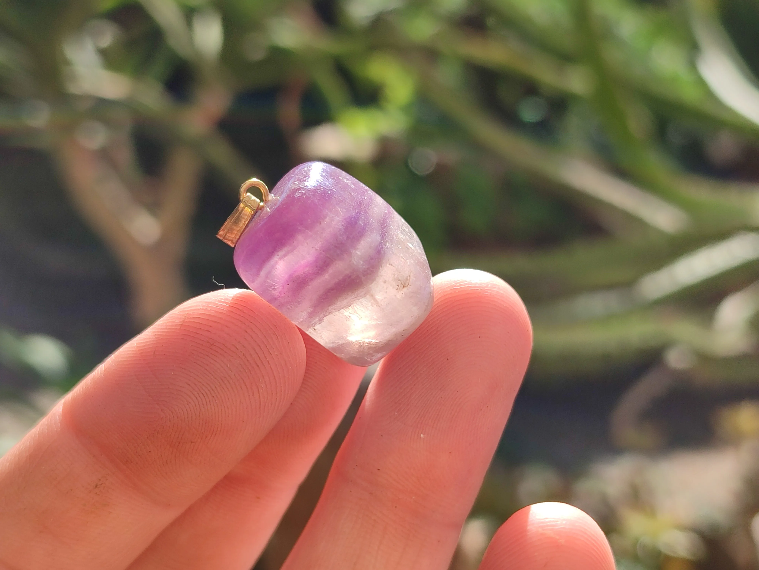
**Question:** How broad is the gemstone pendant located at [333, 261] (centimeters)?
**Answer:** roughly 1.6 centimeters

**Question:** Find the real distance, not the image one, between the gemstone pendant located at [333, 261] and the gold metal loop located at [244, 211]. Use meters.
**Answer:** roughly 0.012 meters

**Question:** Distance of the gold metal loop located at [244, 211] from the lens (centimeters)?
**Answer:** roughly 9.2 centimeters

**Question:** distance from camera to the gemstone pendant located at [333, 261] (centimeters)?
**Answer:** roughly 8.9 centimeters

